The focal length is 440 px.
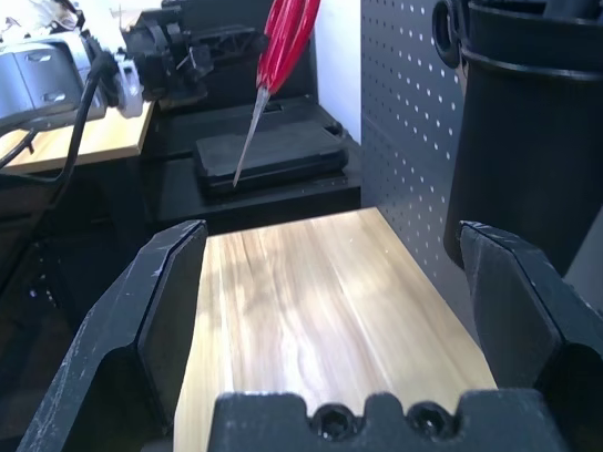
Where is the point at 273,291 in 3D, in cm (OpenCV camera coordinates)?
(-3.3, 7.6, 51.7)

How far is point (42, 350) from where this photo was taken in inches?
49.75

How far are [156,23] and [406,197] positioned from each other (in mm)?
355

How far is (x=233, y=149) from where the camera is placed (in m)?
1.02

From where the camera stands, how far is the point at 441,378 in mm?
401

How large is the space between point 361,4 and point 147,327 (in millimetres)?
597

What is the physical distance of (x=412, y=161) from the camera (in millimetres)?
501

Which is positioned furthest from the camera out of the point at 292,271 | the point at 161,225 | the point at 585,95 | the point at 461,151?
the point at 161,225

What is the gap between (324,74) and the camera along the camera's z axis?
145.0 cm

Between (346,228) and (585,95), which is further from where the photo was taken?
(346,228)

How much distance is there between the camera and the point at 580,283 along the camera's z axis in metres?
0.28

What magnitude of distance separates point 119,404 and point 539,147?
6.59 inches

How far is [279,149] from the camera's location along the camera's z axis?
39.60 inches

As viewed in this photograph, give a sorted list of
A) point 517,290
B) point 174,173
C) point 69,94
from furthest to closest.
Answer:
1. point 174,173
2. point 69,94
3. point 517,290

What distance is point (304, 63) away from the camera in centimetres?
156.2

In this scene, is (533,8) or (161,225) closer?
(533,8)

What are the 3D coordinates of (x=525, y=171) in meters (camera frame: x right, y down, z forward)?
(0.091, -0.022, 0.178)

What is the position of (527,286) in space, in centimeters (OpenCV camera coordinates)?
(4.6, 1.2, 9.0)

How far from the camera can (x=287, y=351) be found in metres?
0.44

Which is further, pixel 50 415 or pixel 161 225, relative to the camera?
pixel 161 225

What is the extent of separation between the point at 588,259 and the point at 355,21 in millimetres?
945

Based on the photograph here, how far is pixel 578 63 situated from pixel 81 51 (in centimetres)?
26.6

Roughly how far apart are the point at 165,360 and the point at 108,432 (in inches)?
0.73
